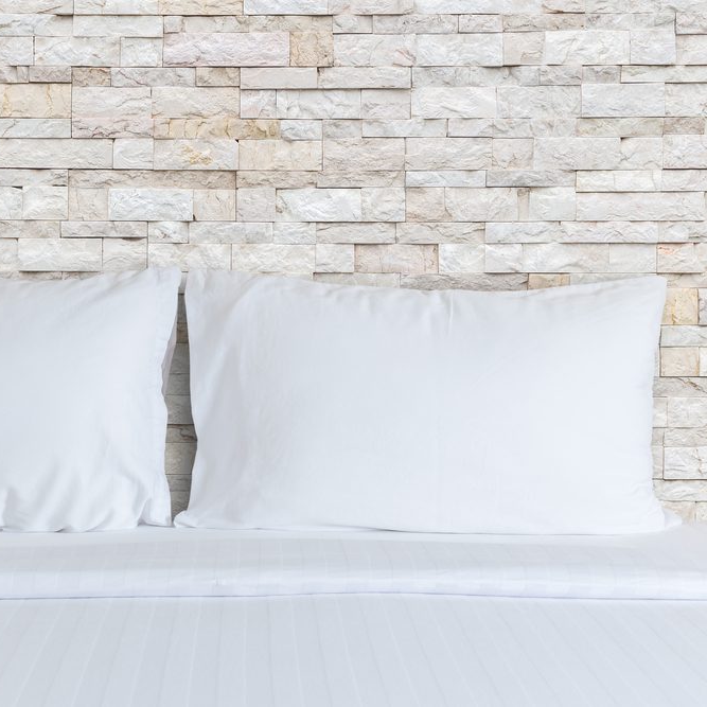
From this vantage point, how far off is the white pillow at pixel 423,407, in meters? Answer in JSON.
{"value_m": 1.97}
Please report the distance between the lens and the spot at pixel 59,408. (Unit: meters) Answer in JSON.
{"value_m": 1.98}
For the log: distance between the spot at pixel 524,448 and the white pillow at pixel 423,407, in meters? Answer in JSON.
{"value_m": 0.15}
